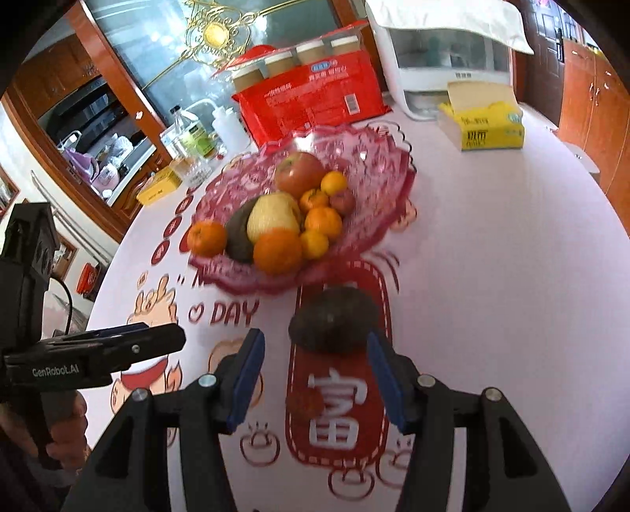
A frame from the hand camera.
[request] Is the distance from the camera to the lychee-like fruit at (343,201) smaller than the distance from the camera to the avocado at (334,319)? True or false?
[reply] false
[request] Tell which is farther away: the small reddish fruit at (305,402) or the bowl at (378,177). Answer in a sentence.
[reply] The bowl is the farther one.
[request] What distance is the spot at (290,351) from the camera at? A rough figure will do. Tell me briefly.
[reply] Maybe 23 centimeters.
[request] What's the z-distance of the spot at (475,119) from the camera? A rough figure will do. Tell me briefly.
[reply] About 25 centimeters from the camera.
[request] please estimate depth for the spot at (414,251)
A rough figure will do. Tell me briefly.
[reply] Around 24 centimeters.
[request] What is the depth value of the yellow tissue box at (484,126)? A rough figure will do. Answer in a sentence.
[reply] The yellow tissue box at (484,126) sits about 24 centimeters away.
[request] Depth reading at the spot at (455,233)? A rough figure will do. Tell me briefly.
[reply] Maybe 23 centimeters.
